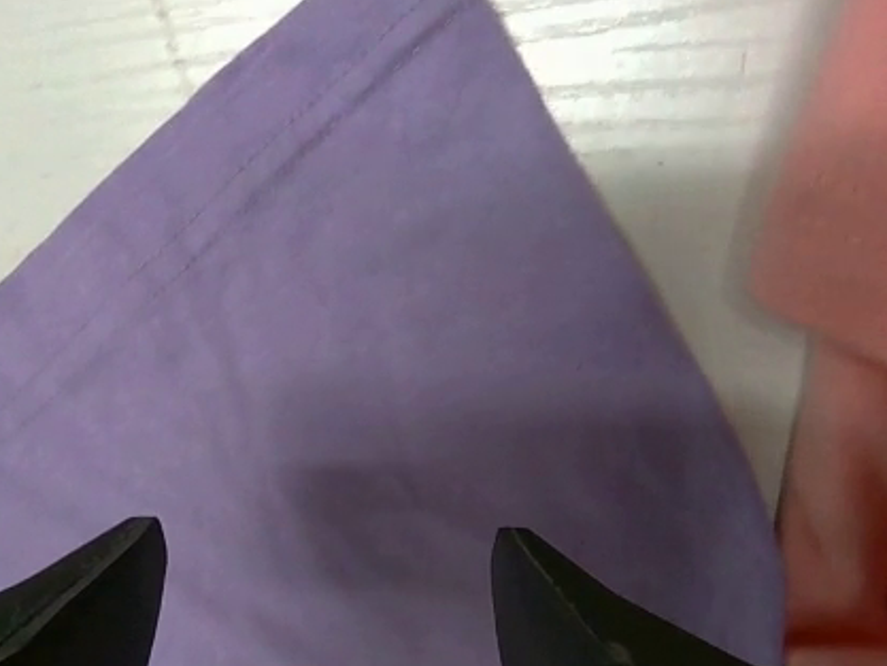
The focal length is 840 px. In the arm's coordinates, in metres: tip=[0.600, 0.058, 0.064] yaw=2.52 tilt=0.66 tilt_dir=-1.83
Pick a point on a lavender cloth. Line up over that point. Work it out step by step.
Lavender cloth: at (347, 330)
Where the gripper would land: (383, 478)
Gap right in the image ≈ -0.008 m
Gap up in the image ≈ 0.034 m
Image right, in the arm's axes = (cos(yaw), sin(yaw)) = (cos(2.52), sin(2.52)) = (-0.813, 0.582)
Image up, in the arm's axes = (-sin(yaw), cos(yaw)) = (-0.582, -0.813)
Move = gap right · image right + gap up · image up = -0.008 · (-0.813, 0.582) + 0.034 · (-0.582, -0.813) = (-0.013, -0.032) m
Target = tip + move = (0.600, 0.058) + (-0.013, -0.032) = (0.587, 0.026) m
Distance to move = √((-0.013)² + (-0.032)²) = 0.035 m
Lined up before the move (within 0.02 m)? 0.035 ≥ 0.02, so no
